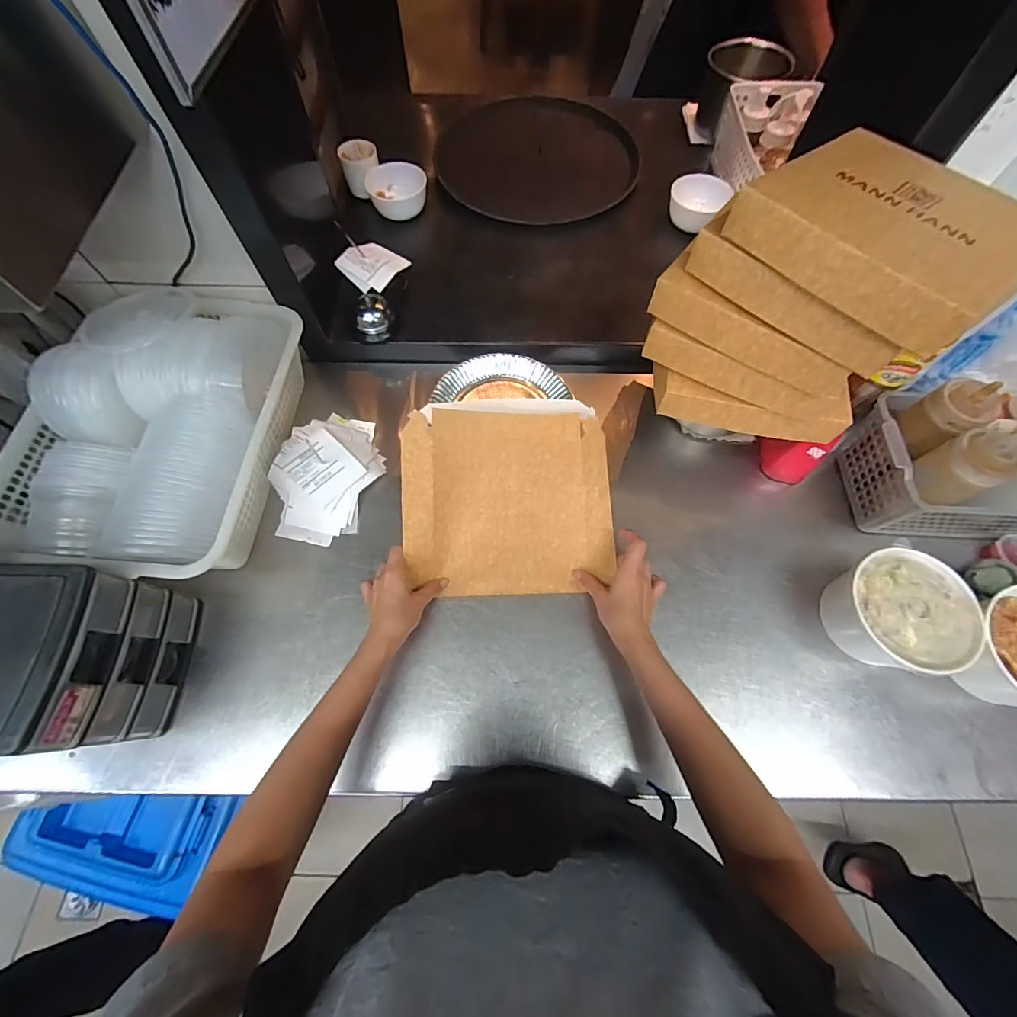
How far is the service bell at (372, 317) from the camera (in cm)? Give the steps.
Edge pixels: (374, 291), (374, 343)
Real span ≈ 8.0 cm
Span in pixels = 343 - 291 = 52 px
Focal length ≈ 440 px
Depth = focal length * real span / span in pixels = 440 * 8.0 / 52 = 67.7 cm
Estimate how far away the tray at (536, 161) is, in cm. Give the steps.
Edge pixels: (432, 158), (639, 158)
Real span ≈ 40.5 cm
Span in pixels = 639 - 432 = 207 px
Depth = focal length * real span / span in pixels = 440 * 40.5 / 207 = 86.1 cm
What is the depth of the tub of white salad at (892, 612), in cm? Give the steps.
Edge pixels: (818, 612), (983, 612)
Real span ≈ 19.3 cm
Span in pixels = 983 - 818 = 165 px
Depth = focal length * real span / span in pixels = 440 * 19.3 / 165 = 51.5 cm
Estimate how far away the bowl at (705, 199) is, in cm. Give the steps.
Edge pixels: (669, 193), (734, 193)
Real span ≈ 11.3 cm
Span in pixels = 734 - 669 = 65 px
Depth = focal length * real span / span in pixels = 440 * 11.3 / 65 = 76.5 cm
